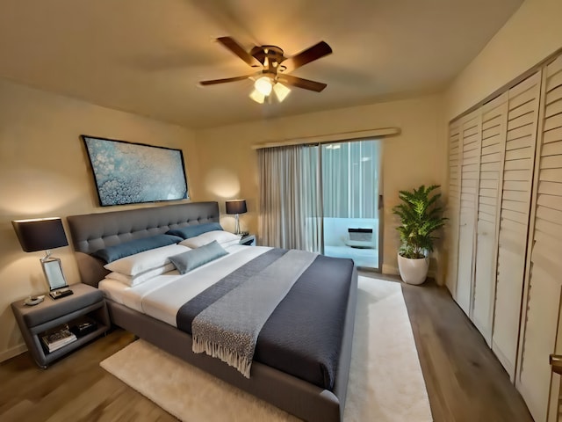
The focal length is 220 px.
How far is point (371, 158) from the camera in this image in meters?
3.35

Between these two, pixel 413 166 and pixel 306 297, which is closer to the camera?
pixel 306 297

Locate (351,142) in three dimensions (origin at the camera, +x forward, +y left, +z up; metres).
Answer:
(3.41, -1.08, 1.04)

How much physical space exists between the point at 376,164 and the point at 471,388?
2615mm

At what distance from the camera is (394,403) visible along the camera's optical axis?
146 centimetres

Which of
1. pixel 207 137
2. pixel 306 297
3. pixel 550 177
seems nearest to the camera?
pixel 550 177

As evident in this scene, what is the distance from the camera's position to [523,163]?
1472 millimetres

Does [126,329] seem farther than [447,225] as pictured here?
No

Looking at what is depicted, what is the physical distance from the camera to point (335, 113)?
3371 mm

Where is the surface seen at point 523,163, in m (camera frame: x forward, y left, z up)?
(1.47, -1.60, 0.32)

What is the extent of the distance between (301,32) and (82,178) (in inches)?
112

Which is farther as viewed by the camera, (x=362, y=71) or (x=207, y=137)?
(x=207, y=137)

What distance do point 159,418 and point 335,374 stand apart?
118cm

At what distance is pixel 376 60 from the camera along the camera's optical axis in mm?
2004

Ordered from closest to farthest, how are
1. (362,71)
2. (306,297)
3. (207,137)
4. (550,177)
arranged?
(550,177) → (306,297) → (362,71) → (207,137)

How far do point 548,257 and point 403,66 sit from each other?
1891mm

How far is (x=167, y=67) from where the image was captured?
1.98 meters

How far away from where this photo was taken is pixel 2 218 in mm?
2025

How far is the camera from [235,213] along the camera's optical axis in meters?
3.82

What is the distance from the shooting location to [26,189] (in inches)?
86.0

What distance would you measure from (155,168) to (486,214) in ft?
13.2

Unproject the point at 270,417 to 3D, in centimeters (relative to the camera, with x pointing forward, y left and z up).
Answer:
(141, 7, -130)

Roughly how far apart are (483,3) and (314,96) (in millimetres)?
1662
